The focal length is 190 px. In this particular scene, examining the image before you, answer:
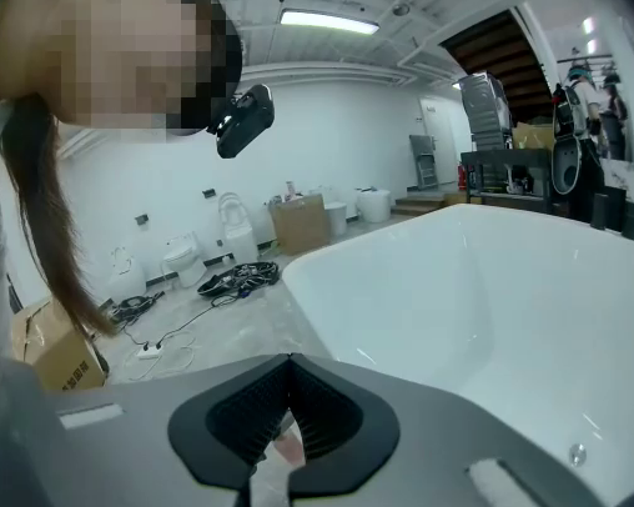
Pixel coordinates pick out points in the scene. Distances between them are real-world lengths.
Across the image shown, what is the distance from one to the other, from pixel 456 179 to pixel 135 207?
21.554 ft

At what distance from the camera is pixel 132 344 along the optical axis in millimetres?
989

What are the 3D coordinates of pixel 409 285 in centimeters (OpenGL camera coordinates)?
(25.8, -8.6, -50.0)

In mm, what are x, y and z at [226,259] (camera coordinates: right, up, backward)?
(-1305, -75, -2540)

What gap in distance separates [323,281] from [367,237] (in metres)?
0.166

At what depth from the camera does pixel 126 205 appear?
191.0 centimetres

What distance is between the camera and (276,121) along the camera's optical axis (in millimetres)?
2462

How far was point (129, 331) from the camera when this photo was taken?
1152 mm

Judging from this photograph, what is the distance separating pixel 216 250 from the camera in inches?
101.89

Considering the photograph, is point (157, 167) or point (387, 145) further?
point (387, 145)

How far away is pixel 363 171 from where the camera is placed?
3.167 m

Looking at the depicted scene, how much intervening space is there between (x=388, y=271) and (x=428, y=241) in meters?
0.184

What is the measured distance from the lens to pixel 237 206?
7.805 ft

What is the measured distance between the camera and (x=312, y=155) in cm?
278.5

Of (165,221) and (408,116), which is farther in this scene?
(408,116)

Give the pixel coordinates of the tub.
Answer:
(493, 286)

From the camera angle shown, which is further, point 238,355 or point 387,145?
point 387,145

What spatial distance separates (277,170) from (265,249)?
1199 mm
